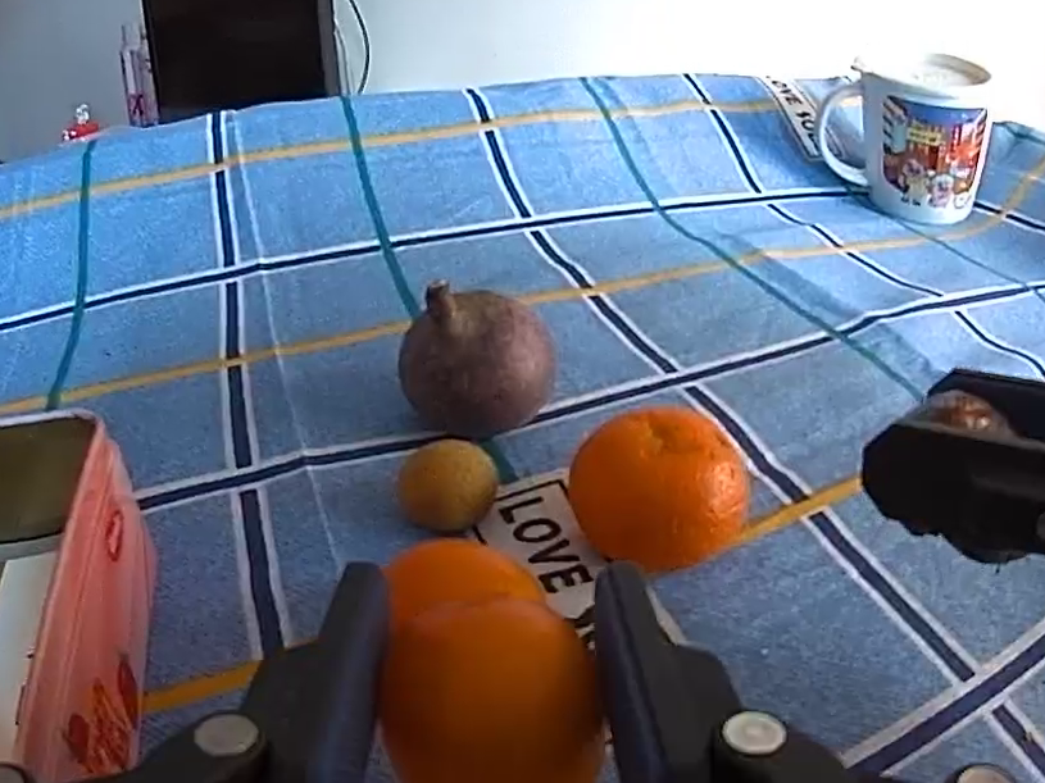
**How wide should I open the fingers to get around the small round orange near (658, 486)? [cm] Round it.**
5cm

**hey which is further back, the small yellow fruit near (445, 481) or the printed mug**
The printed mug

